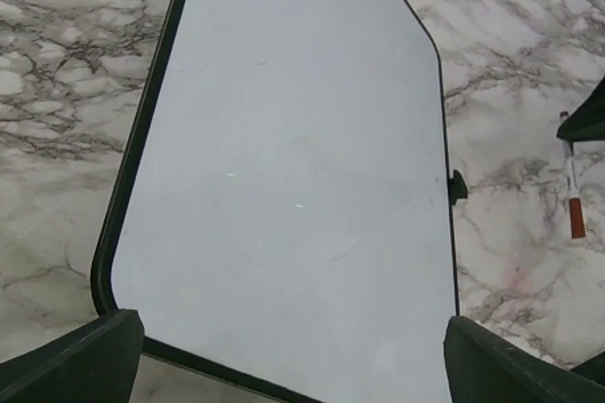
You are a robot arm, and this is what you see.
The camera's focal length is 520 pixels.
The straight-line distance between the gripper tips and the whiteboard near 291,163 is 15 centimetres.
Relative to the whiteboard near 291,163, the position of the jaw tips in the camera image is lower.
